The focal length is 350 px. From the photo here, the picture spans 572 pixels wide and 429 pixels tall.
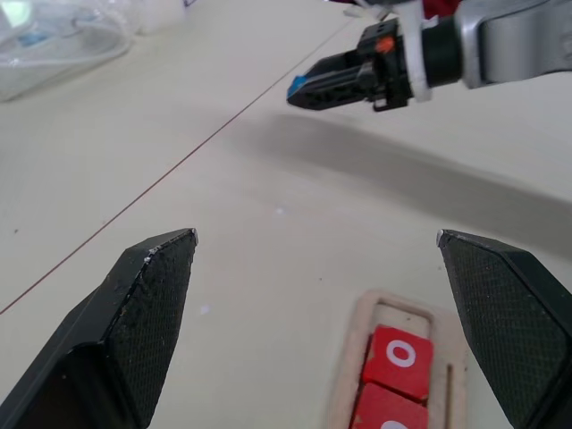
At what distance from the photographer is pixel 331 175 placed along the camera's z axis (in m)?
0.271

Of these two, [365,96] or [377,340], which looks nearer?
[377,340]

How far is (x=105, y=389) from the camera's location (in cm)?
5.8

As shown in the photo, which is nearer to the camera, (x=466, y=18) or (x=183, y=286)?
(x=183, y=286)

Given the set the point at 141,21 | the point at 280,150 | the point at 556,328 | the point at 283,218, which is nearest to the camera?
the point at 556,328

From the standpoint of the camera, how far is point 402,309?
0.197 metres

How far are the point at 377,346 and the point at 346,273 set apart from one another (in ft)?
0.156

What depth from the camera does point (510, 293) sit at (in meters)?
0.069

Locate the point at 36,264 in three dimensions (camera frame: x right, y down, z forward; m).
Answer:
(-0.145, 0.028, 0.202)

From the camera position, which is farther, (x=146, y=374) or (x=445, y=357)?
(x=445, y=357)

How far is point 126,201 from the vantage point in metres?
0.239

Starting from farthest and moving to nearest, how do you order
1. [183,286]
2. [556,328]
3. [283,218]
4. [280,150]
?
[280,150] > [283,218] > [183,286] > [556,328]

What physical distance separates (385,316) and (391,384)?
38 millimetres

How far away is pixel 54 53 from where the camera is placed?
1.070 ft

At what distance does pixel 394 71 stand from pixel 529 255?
0.195 meters

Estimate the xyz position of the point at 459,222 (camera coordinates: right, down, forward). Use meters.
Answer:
(0.122, 0.004, 0.247)

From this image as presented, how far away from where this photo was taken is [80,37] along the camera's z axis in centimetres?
34.4

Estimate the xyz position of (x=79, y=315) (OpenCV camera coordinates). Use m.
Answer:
(-0.036, 0.017, 0.060)

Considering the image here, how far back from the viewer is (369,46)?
9.31 inches

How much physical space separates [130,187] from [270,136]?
0.394 feet

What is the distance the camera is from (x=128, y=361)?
0.062 meters

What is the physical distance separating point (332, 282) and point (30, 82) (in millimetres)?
330
